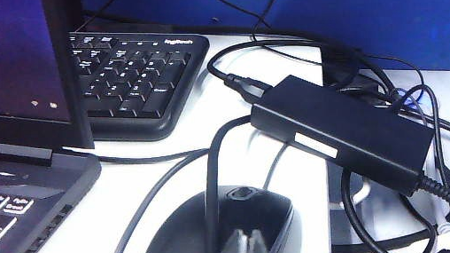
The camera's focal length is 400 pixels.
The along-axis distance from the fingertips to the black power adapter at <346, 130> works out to 17.3 centimeters.
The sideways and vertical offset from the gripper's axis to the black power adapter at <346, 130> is 5.2 centimeters to the right and 10.6 centimeters down.
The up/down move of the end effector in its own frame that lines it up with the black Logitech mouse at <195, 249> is 7.9 centimeters down.
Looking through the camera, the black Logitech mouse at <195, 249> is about 18.3 centimeters away.
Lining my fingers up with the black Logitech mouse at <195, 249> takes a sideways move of 3.2 centimeters to the left.
